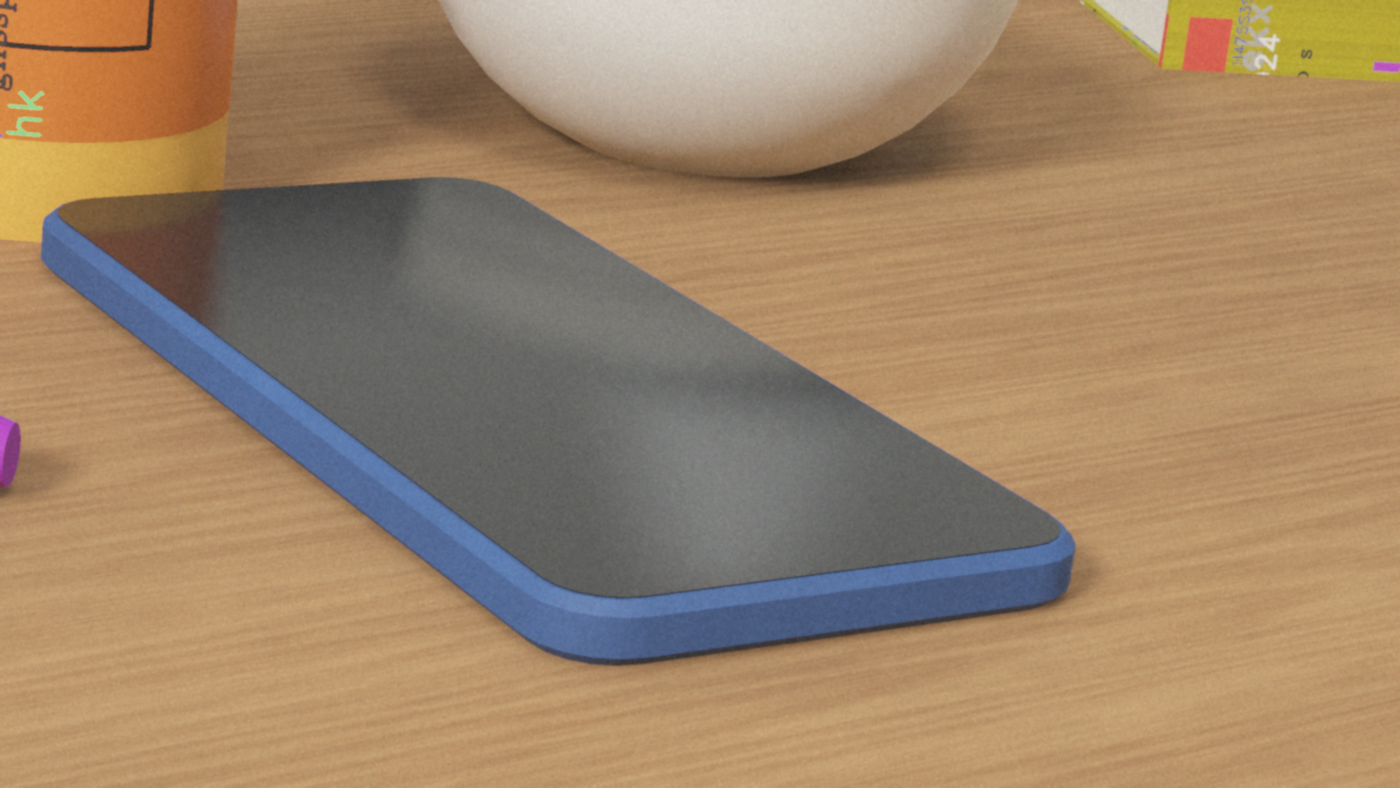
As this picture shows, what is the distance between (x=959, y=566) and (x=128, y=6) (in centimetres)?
16.5

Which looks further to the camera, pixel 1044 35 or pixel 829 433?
pixel 1044 35

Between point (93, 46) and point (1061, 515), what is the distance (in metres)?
0.157

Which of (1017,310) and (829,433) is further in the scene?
(1017,310)

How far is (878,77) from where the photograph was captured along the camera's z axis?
618 mm

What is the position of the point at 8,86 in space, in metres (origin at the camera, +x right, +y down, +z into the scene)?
(-0.098, -0.044, 0.561)

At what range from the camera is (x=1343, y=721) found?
454 millimetres

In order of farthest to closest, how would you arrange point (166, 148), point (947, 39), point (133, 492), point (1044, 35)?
1. point (1044, 35)
2. point (947, 39)
3. point (166, 148)
4. point (133, 492)

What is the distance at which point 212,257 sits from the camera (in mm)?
544

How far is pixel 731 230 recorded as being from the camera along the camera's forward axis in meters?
0.614

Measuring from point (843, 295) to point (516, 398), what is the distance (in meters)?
0.097

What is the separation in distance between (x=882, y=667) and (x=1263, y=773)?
4.6 cm

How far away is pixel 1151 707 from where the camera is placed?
1.483 ft

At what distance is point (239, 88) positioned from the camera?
660mm

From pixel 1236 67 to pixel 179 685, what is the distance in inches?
14.56

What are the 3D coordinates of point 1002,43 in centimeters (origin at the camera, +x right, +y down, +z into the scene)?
(5.7, -6.6, 75.1)

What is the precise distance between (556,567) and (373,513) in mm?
35

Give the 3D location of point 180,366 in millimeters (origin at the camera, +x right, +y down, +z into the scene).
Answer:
(-68, -4, 519)

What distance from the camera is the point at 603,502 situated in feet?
1.546

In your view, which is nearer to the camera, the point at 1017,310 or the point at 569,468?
the point at 569,468

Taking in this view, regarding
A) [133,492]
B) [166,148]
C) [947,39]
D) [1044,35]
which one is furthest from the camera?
[1044,35]

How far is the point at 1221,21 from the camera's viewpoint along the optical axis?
29.33 inches

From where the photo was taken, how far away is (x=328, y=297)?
533mm
